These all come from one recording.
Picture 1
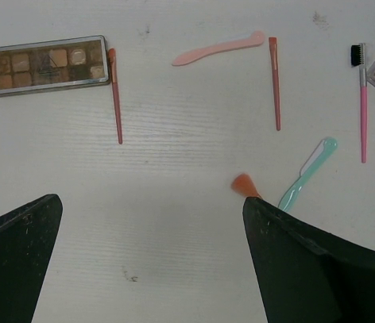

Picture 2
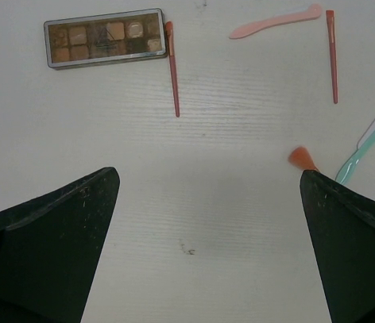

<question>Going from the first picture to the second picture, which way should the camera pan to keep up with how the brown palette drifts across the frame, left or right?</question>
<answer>Right.</answer>
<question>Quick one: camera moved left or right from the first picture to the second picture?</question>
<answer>Left.</answer>
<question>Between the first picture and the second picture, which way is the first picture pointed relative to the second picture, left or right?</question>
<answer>Right.</answer>
